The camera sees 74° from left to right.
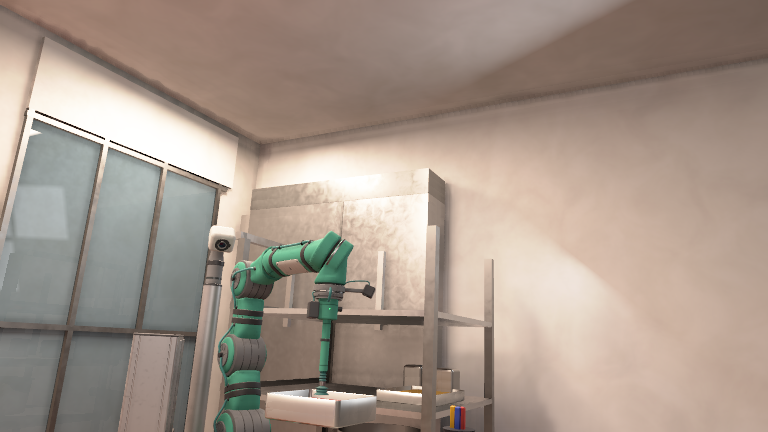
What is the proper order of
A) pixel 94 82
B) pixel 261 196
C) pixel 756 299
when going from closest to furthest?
pixel 756 299
pixel 94 82
pixel 261 196

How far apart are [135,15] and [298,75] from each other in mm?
979

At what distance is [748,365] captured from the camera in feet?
8.490

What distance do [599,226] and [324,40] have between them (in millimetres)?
1957

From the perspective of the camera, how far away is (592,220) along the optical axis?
3099mm

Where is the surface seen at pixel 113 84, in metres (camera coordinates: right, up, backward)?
(-1.729, 0.840, -3.268)

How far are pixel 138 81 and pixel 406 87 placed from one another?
1.817 metres

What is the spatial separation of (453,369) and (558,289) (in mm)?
896

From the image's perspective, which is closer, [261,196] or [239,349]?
[239,349]

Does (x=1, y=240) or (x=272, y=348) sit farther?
(x=272, y=348)

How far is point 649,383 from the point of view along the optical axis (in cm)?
276.5

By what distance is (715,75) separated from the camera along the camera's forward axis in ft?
9.769

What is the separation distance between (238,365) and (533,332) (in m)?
2.215

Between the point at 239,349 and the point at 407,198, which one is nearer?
the point at 239,349

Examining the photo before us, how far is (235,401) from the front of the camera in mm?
1294

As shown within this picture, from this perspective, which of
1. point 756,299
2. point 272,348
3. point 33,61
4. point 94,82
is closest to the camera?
point 756,299

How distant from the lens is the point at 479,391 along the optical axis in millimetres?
3165

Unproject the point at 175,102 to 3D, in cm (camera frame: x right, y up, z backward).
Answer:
(-152.3, 82.9, -373.5)

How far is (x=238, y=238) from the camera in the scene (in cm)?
271.3

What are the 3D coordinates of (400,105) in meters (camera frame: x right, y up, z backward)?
(0.118, 0.793, -3.668)

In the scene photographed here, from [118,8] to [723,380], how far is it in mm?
3707

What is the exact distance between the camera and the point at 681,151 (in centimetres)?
296.4

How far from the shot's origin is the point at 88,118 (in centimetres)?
310.4
